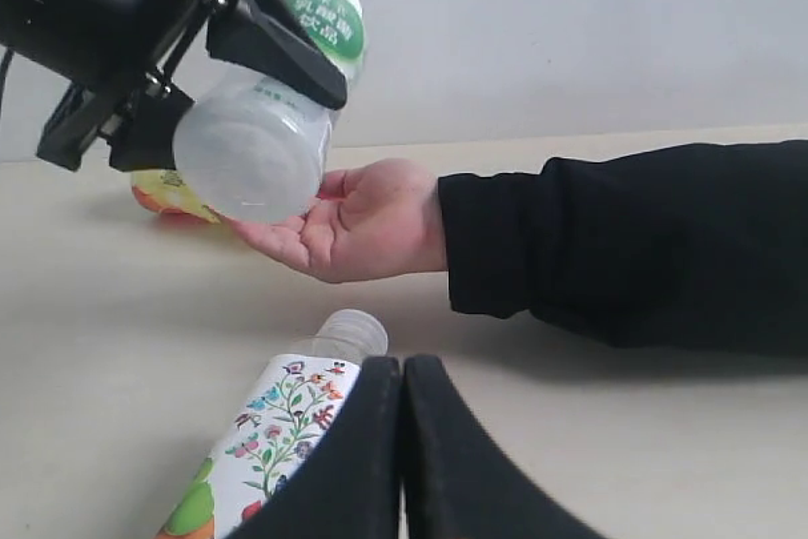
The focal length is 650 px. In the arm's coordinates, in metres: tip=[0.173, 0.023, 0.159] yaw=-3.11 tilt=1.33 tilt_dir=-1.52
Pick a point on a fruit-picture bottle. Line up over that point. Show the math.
Fruit-picture bottle: at (276, 441)
Where the gripper would land: below the image
Gap right in the image ≈ -0.060 m
Gap up in the image ≈ 0.099 m
Image right, in the arm's axes = (cos(yaw), sin(yaw)) = (cos(-3.11), sin(-3.11)) = (-1.000, -0.032)
Image up, in the arm's axes = (-sin(yaw), cos(yaw)) = (0.032, -1.000)
Move = gap right · image right + gap up · image up = -0.060 · (-1.000, -0.032) + 0.099 · (0.032, -1.000) = (0.063, -0.097) m
Target = tip + move = (0.173, 0.023) + (0.063, -0.097) = (0.236, -0.074) m
Distance to move = √(0.063² + (-0.097)²) = 0.116 m
Lined up before moving (within 0.02 m)? 0.116 ≥ 0.02, so no
